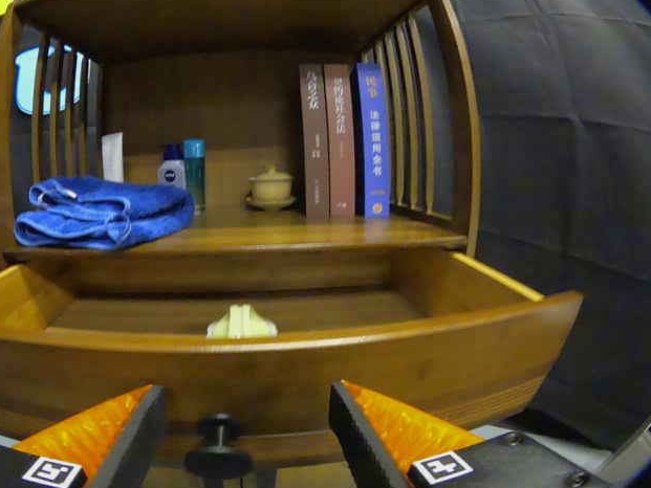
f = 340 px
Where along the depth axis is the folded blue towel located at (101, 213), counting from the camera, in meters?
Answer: I'd say 0.309 meters.
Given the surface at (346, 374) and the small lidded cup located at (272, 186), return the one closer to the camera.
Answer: That's the surface at (346, 374).
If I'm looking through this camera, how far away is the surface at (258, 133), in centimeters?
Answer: Looks like 61.9 centimeters.
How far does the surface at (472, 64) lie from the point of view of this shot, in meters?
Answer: The camera is 0.859 meters from the surface at (472, 64).
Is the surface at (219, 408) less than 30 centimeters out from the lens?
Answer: yep
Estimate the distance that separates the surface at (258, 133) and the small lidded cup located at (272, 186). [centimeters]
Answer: The distance is about 15.4 centimeters.
